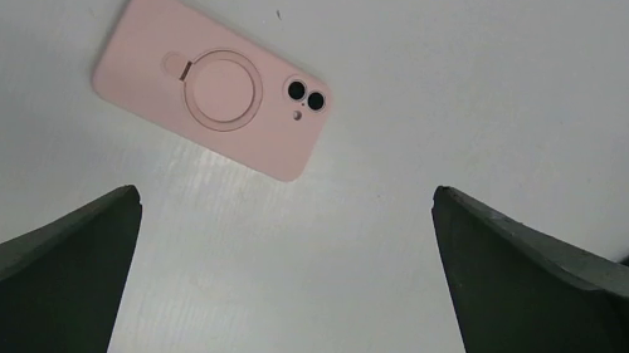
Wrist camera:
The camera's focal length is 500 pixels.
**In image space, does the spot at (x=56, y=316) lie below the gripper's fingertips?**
Yes.

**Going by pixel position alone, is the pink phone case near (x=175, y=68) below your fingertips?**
No.

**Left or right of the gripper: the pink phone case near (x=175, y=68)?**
My answer: left.

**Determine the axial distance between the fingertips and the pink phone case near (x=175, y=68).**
0.167 m from the fingertips.

